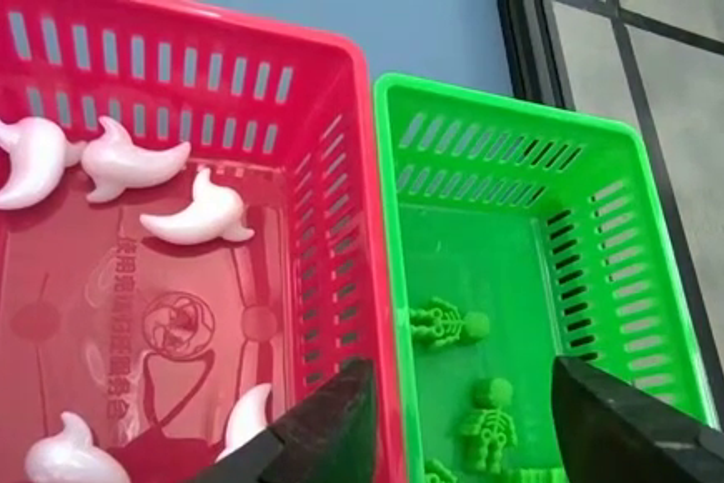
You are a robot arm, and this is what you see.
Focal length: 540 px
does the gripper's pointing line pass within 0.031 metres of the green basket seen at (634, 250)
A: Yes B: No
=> B
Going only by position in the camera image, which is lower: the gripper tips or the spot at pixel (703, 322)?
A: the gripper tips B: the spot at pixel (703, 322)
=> A
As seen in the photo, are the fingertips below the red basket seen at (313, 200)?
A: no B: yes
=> B
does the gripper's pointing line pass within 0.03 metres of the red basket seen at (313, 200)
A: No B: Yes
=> A
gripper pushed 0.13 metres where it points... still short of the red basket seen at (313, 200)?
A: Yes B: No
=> B
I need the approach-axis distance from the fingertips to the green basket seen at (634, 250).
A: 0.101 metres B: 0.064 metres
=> A
